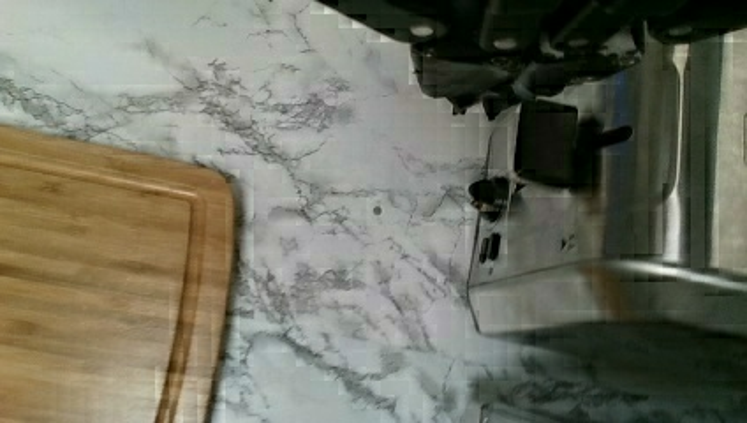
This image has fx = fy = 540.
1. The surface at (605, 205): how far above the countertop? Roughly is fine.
16 cm
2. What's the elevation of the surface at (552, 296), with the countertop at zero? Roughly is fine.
12 cm
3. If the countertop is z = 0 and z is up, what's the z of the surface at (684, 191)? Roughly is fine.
18 cm
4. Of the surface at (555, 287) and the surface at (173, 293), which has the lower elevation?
The surface at (173, 293)
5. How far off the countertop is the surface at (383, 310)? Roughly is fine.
0 cm
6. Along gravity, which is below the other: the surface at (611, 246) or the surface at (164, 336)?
The surface at (164, 336)
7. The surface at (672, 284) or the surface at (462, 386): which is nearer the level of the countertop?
The surface at (462, 386)
